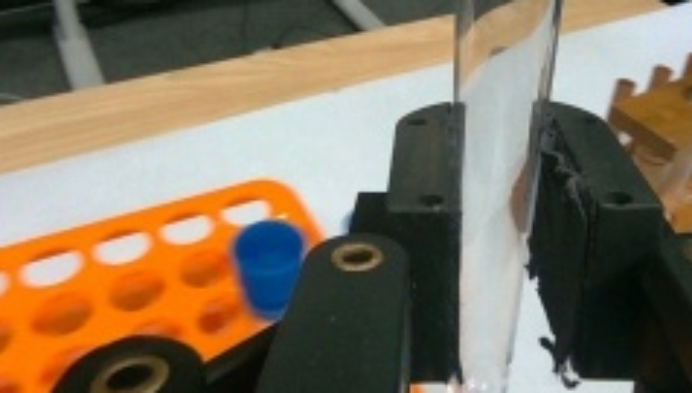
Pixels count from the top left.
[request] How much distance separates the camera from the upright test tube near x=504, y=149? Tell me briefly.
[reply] 0.076 meters from the camera.
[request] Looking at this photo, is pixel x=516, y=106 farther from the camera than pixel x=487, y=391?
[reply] No.
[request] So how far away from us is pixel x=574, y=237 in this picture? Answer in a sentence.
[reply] Pixel x=574, y=237 sits about 0.077 meters away.
